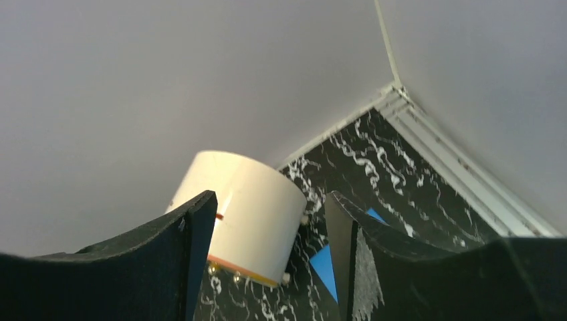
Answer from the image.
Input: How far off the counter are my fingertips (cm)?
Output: 44.6cm.
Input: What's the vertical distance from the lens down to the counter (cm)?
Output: 56.2cm.
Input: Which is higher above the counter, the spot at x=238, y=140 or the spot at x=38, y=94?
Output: The spot at x=38, y=94.
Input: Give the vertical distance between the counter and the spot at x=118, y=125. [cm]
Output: 32.7cm.
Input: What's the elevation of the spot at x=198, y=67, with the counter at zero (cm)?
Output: 32.1cm.
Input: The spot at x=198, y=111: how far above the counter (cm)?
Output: 24.8cm.
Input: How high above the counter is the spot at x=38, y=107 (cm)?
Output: 43.4cm.
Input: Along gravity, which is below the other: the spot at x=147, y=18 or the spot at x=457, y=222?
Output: The spot at x=457, y=222.
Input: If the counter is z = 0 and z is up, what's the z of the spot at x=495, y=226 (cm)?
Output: 0.0cm.
